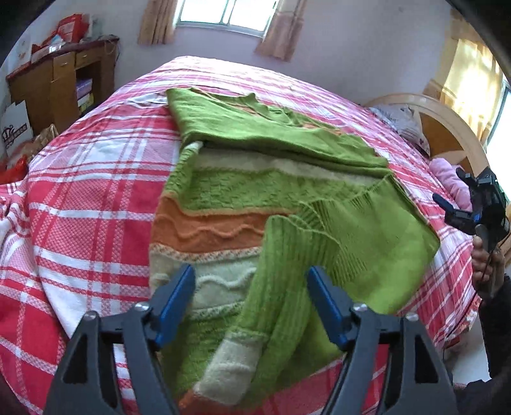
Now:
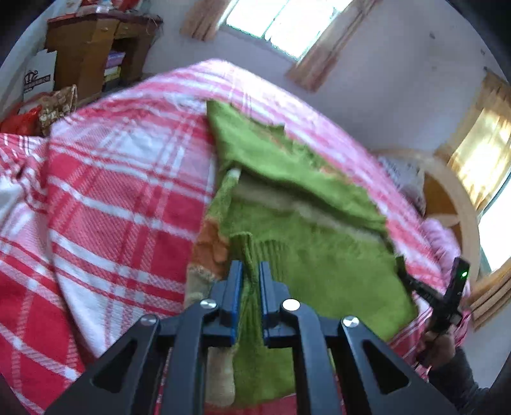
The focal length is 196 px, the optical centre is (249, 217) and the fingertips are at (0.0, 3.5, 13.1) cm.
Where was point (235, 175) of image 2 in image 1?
[193, 146]
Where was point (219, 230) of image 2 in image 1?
[179, 204]
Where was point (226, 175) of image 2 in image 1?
[184, 149]
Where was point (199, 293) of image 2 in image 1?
[162, 274]
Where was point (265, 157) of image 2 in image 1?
[232, 124]
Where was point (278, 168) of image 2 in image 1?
[248, 131]
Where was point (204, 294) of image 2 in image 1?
[169, 274]
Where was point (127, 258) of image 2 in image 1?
[99, 253]
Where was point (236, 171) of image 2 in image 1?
[195, 143]
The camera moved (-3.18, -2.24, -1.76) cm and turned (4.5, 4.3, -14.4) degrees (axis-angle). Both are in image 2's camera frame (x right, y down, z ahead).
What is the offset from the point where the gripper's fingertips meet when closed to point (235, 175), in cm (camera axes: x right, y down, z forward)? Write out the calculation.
Same point in image 1: (193, 146)
Lens distortion: small
Corrected for the turn = (193, 146) rotated by (-4.5, -4.3, 14.4) degrees = (196, 148)
Shift in x = 196 - 235 = -39 px
Pixels from centre = 196 - 249 = -53 px
Depth = (focal length * move right - pixels from centre * move ahead) / shift = (196 * (-3.18) - (-53) * (-1.76)) / (-39) = (-623.28 - 93.28) / (-39) = -716.56 / (-39) = 18.4 cm
Right of the camera: about -1.4 cm
Down from the camera: about -4.1 cm
From the fingertips = (right, down, depth) - fingertips = (-1.4, -4.1, 18.4) - (0.0, 3.5, 13.1) = (-1.4, -7.6, 5.3) cm
Would closing now pinch that exact spot? no
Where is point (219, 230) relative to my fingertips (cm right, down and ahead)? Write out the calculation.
Same point in image 1: (179, 204)
Lens distortion: small
Corrected for the turn = (179, 204) rotated by (-4.5, -4.3, 14.4) degrees = (166, 200)
Shift in x = 166 - 219 = -53 px
Pixels from centre = 166 - 249 = -83 px
Depth = (focal length * move right - pixels from centre * move ahead) / shift = (196 * (-3.18) - (-83) * (-1.76)) / (-53) = (-623.28 - 146.08) / (-53) = -769.36 / (-53) = 14.5 cm
Right of the camera = (x - centre x) * depth / focal length = (219 - 249) * 14.5 / 196 = -2.2 cm
Down from the camera = (y - centre y) * depth / focal length = (230 - 217) * 14.5 / 196 = 1.0 cm
From the fingertips = (right, down, depth) - fingertips = (-2.2, 1.0, 14.5) - (0.0, 3.5, 13.1) = (-2.2, -2.5, 1.4) cm
Would closing now pinch that exact spot? no
